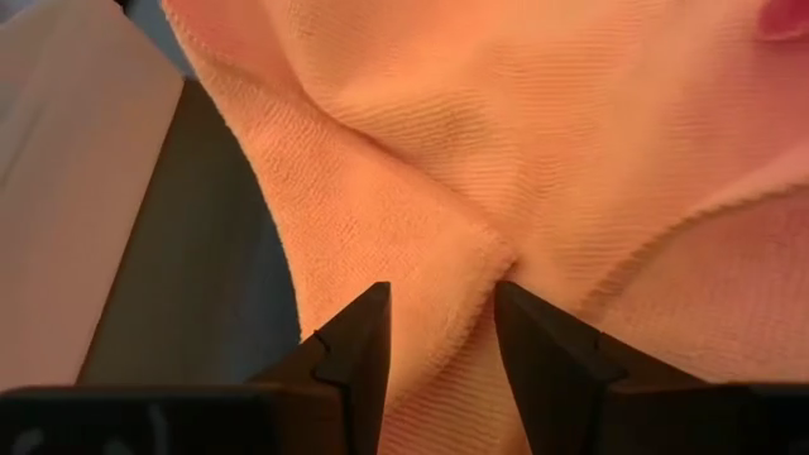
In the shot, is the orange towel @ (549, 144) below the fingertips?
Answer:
no
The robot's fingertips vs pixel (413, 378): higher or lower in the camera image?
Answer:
higher
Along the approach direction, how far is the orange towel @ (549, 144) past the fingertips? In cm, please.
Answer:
3.4 centimeters
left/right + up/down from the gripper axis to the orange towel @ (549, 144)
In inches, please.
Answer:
1.4 inches to the right, 1.5 inches up
